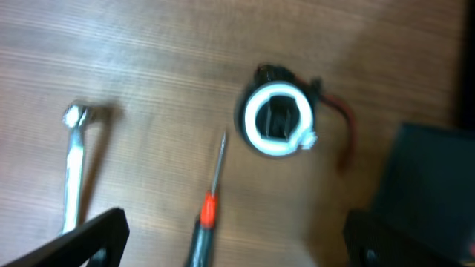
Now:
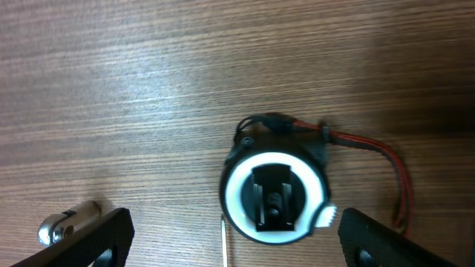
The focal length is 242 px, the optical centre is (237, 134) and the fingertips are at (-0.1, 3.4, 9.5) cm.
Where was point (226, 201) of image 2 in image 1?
[245, 115]
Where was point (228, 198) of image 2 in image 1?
[246, 113]
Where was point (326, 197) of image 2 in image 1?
[312, 127]
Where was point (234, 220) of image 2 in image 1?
[247, 129]
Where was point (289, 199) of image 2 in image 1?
[289, 122]
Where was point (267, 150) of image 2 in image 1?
[283, 85]
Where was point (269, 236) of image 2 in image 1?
[269, 145]
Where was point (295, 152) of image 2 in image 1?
[301, 91]
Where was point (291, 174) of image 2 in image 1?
[294, 105]
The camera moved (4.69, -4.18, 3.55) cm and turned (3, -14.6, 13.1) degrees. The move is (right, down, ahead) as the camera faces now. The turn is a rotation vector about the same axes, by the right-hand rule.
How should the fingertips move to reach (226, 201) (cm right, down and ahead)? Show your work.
In image 1: (245, 115)
Lens distortion: small
With the camera's turn undone = (245, 115) rotated by (-3, 14.6, -13.1) degrees = (305, 119)
Shift in y = 119 - 201 = -82 px
Pixels from centre = 119 - 134 = -15 px
Depth = (focal length * move down - pixels from centre * move ahead) / shift = (242 * (-4.18) - (-15) * 3.55) / (-82) = (-1011.56 - (-53.25)) / (-82) = -958.31 / (-82) = 11.7 cm
Right of the camera = (x - centre x) * depth / focal length = (226 - 237) * 11.7 / 242 = -0.5 cm
Down from the camera = (y - centre y) * depth / focal length = (201 - 134) * 11.7 / 242 = 3.2 cm
Offset = (right, down, depth) - fingertips = (-0.5, 3.2, 11.7) - (-0.1, 3.4, 9.5) = (-0.4, -0.2, 2.2) cm
If I closed now, would that point be between the fingertips? no
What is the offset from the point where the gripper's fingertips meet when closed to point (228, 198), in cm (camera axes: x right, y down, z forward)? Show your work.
In image 1: (246, 113)
Lens distortion: small
With the camera's turn undone = (246, 113) rotated by (-3, 14.6, -13.1) degrees = (305, 116)
Shift in y = 116 - 198 = -82 px
Pixels from centre = 116 - 134 = -18 px
Depth = (focal length * move down - pixels from centre * move ahead) / shift = (242 * (-4.18) - (-18) * 3.55) / (-82) = (-1011.56 - (-63.9)) / (-82) = -947.66 / (-82) = 11.6 cm
Right of the camera = (x - centre x) * depth / focal length = (228 - 237) * 11.6 / 242 = -0.4 cm
Down from the camera = (y - centre y) * depth / focal length = (198 - 134) * 11.6 / 242 = 3.1 cm
Offset = (right, down, depth) - fingertips = (-0.4, 3.1, 11.6) - (-0.1, 3.4, 9.5) = (-0.3, -0.3, 2.1) cm
If I closed now, would that point be between the fingertips? no
